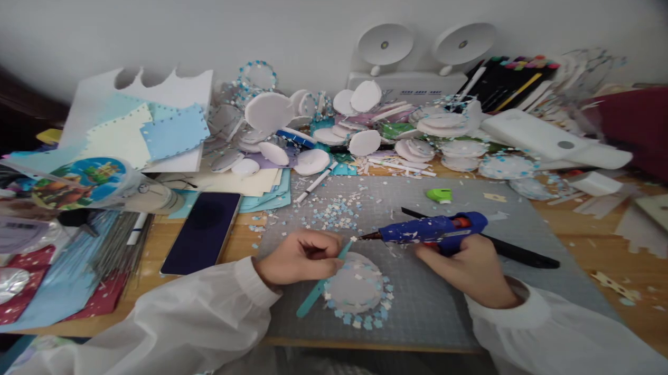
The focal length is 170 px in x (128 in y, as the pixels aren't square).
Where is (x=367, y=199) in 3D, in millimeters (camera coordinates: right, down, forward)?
(58, 28, 304)

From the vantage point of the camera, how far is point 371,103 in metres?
0.323

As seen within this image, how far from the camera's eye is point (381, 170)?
1.147 ft

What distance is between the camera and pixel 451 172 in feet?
1.183

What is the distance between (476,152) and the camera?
1.006 ft

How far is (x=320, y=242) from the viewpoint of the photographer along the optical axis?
19.1cm

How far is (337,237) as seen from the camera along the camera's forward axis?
0.205 m

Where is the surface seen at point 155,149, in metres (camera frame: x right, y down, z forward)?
(-0.292, -0.083, 0.243)

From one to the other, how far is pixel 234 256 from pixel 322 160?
25.2 centimetres

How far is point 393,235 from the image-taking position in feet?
0.585

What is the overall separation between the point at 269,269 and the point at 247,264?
0.036 meters

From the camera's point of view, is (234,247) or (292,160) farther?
(292,160)

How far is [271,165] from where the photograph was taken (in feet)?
1.048

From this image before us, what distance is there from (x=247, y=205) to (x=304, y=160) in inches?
6.03

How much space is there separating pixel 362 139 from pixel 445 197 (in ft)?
0.627

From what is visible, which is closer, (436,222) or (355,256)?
(436,222)

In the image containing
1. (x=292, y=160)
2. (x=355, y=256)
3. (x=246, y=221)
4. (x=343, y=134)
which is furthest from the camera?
(x=343, y=134)

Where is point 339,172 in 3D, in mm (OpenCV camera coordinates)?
(9, -40, 333)

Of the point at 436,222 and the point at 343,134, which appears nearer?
the point at 436,222

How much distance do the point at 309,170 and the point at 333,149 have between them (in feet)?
0.257

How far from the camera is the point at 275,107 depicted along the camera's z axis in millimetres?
248

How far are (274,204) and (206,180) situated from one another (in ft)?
0.474

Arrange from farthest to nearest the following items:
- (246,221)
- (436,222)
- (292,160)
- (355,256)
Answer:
(292,160) > (246,221) > (355,256) > (436,222)
